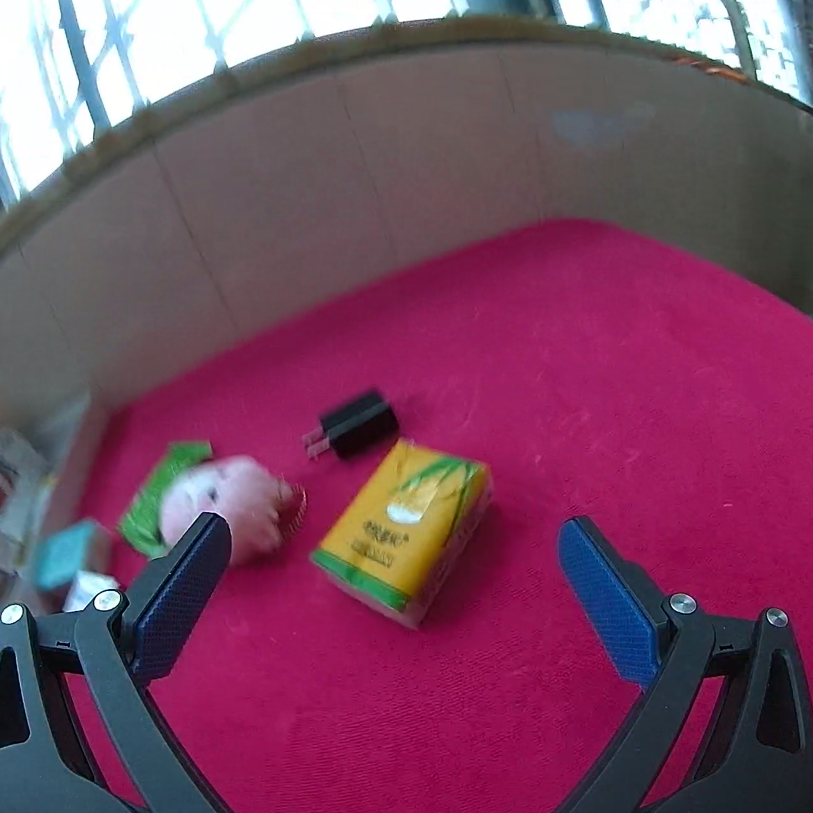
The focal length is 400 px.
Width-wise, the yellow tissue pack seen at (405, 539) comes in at 0.052 meters.
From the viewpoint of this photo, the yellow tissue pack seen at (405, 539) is 0.151 meters away.
